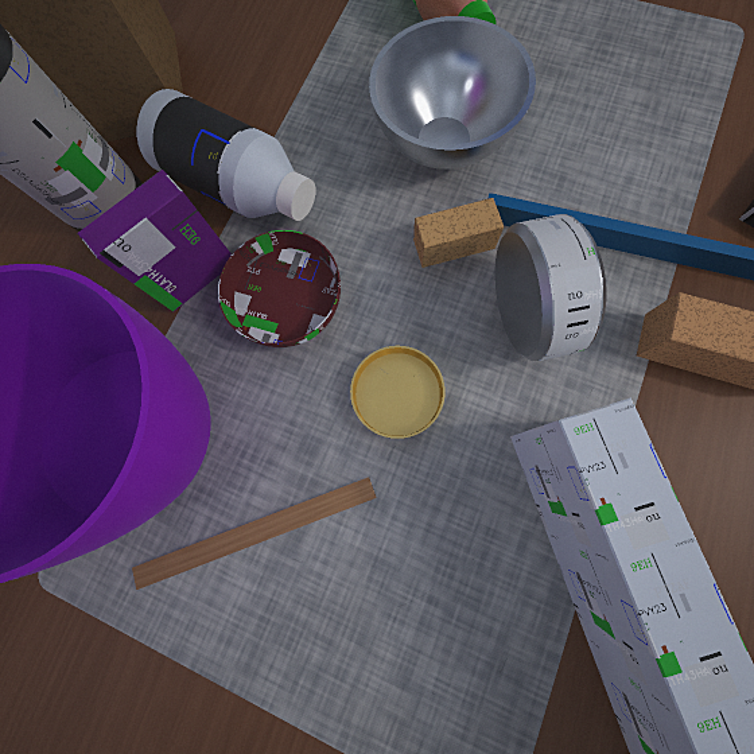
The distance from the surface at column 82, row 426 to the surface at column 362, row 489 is 0.21 meters.
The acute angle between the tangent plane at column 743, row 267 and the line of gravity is 0°.
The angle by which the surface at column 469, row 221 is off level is 0°.
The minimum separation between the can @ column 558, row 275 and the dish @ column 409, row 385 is 0.05 meters.
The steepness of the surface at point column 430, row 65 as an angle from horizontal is 59°.
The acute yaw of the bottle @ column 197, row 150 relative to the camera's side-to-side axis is 31°.
